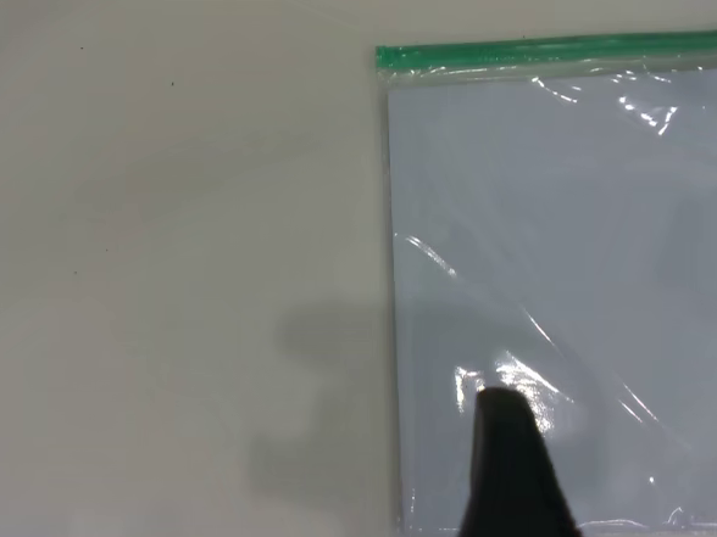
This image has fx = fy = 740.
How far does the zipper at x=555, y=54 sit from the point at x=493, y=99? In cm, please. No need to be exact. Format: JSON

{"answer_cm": 4}

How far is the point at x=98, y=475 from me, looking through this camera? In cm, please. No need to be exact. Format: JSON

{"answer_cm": 36}

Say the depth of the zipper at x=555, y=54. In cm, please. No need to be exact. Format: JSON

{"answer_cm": 38}

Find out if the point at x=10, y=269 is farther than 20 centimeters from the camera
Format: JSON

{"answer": true}

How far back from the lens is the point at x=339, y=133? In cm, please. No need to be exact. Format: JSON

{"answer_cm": 38}

